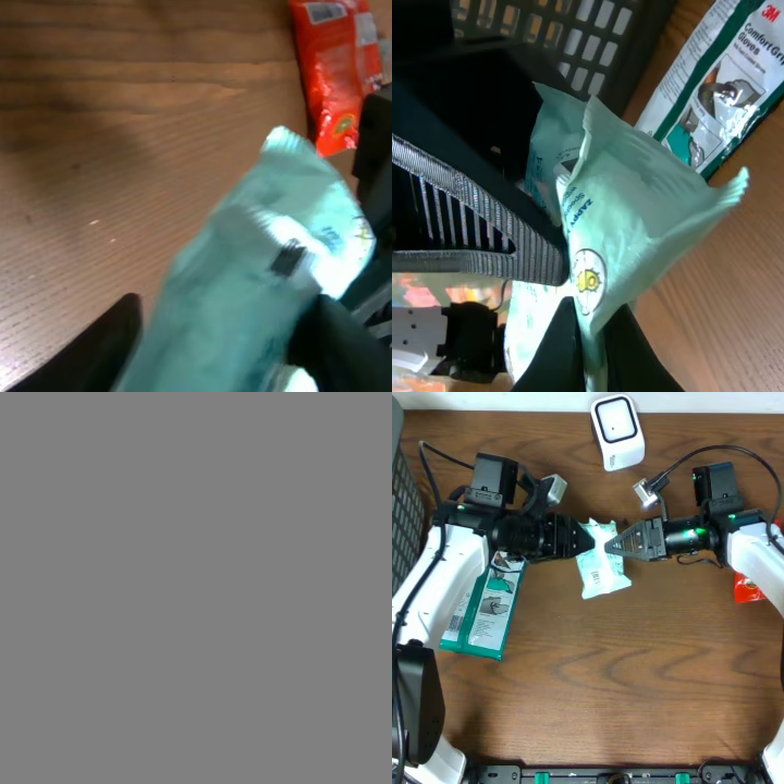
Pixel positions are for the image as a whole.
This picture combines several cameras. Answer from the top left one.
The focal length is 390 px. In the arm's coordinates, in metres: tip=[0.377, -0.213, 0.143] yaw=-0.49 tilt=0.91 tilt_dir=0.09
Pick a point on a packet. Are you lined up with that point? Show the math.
Packet: pixel (255, 259)
Spot straight below the gripper: (4, 239)
Gap right in the image: about -0.005 m (as if seen from straight overhead; perspective puts the point's pixel right of the landing spot)
Gap up in the image: about 0.016 m (as if seen from straight overhead; perspective puts the point's pixel below the landing spot)
Image right, in the arm's axes = (cos(yaw), sin(yaw)) = (cos(-0.49), sin(-0.49)) = (0.882, -0.471)
Image up, in the arm's axes = (-sin(yaw), cos(yaw)) = (0.471, 0.882)
Move = gap right * image right + gap up * image up = -0.005 * (0.882, -0.471) + 0.016 * (0.471, 0.882) = (0.003, 0.016) m
Goal = tip + move = (0.377, -0.213) + (0.003, 0.016) = (0.380, -0.197) m
Distance to move = sqrt(0.003^2 + 0.016^2) = 0.016 m
Lined up (within 0.02 m)? 0.016 < 0.02, so yes
